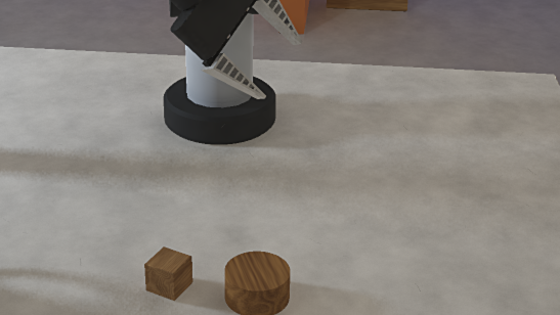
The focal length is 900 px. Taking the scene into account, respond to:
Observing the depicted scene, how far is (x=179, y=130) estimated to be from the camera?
1.009 meters

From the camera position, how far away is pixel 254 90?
855 millimetres

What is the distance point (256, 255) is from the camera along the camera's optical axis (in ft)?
2.552

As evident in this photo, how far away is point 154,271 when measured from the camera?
0.759 metres

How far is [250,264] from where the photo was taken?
766 mm

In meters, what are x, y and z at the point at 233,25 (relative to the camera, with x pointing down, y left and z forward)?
(-0.124, 0.043, 0.835)

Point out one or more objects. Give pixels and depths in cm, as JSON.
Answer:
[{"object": "cube", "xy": [168, 273], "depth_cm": 75.2}, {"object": "cylinder", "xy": [257, 284], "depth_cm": 74.2}]

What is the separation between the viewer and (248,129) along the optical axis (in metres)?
1.002

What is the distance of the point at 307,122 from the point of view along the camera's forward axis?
41.63 inches

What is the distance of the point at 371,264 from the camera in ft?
2.681

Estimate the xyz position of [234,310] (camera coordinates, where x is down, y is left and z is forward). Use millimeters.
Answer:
(128, 38, 753)
